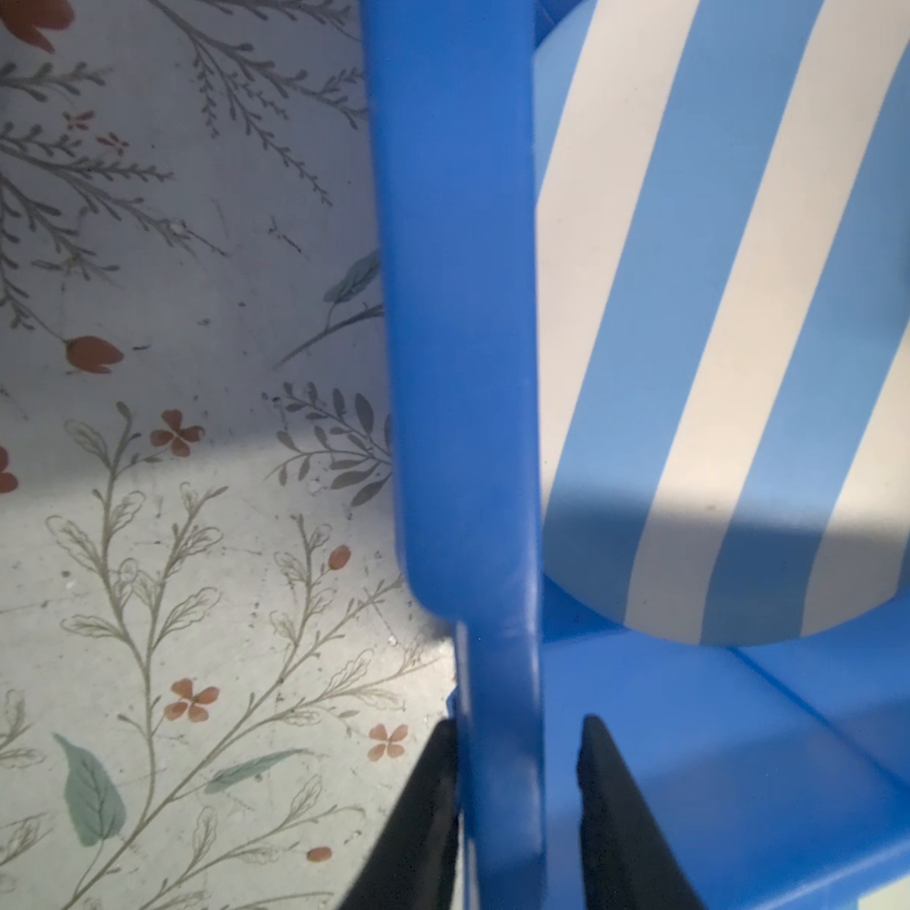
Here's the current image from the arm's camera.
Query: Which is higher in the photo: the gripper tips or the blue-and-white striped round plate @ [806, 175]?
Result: the blue-and-white striped round plate @ [806, 175]
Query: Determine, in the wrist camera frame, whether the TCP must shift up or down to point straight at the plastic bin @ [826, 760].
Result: down
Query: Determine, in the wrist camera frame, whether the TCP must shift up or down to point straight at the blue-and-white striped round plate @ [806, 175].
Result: up
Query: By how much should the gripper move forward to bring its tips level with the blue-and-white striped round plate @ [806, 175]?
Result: 110 millimetres
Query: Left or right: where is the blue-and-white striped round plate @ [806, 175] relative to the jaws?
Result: right
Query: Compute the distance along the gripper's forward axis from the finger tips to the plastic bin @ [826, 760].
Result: 23 millimetres
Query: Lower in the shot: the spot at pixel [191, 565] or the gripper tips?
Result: the gripper tips
